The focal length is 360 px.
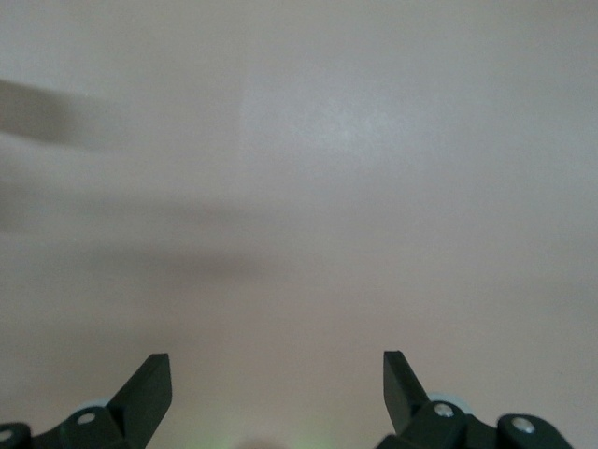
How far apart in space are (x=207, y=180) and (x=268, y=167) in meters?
0.099

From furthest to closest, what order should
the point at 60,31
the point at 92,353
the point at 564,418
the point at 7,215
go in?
the point at 564,418
the point at 92,353
the point at 7,215
the point at 60,31

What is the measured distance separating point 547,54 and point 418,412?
2.209ft

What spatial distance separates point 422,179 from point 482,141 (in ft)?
0.380

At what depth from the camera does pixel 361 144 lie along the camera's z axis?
0.581m

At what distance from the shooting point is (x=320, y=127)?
0.573 metres

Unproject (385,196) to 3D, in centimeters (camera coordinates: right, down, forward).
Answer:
(14.0, -4.8, 60.0)

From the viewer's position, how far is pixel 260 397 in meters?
0.654

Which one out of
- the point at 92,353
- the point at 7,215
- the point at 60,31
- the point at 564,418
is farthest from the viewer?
the point at 564,418

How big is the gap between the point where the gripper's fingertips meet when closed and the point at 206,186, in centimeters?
45.4

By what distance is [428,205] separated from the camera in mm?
608

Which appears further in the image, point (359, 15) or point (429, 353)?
point (429, 353)

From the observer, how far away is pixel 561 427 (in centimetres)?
70.8

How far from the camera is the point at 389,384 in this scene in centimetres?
14.8

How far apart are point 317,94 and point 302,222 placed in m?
0.202

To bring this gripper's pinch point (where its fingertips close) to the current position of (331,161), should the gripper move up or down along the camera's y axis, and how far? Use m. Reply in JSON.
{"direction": "up", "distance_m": 0.164}

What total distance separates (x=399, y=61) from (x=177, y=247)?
1.514 feet

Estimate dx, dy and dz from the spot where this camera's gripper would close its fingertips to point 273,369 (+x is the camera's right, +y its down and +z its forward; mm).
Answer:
(-39, 198, 481)

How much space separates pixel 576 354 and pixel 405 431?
787 mm

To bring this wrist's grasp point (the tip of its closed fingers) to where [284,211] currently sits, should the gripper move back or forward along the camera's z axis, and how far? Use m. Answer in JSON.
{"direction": "forward", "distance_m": 0.430}

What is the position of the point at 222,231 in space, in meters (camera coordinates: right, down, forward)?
(-0.128, 0.009, 0.593)

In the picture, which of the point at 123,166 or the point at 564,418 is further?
the point at 564,418

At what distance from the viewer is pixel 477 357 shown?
668 mm

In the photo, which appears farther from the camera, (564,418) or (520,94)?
(564,418)

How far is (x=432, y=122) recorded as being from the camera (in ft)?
1.910

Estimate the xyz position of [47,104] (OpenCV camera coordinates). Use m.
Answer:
(-0.382, -0.183, 0.538)

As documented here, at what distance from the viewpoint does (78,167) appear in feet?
1.835
